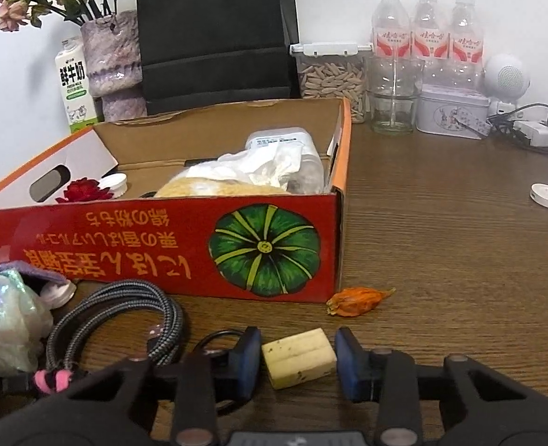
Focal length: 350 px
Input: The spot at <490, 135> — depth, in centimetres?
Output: About 44.4 centimetres from the camera.
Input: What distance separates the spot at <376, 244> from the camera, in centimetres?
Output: About 24.1 centimetres.
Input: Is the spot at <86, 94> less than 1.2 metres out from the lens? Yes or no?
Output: yes
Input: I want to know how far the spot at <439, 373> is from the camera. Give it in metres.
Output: Approximately 0.081 metres.
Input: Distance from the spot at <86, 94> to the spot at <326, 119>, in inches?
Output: Looks like 20.4 inches.
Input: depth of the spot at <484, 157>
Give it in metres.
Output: Around 0.372 metres.
